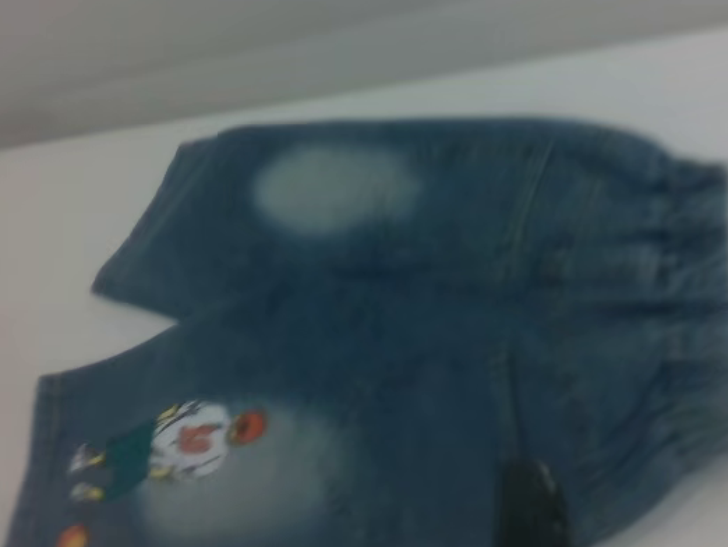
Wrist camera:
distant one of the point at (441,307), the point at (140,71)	The point at (140,71).
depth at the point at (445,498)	499 millimetres.
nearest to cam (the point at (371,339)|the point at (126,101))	The point at (371,339).
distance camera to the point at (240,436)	587 millimetres.
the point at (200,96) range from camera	923 millimetres.
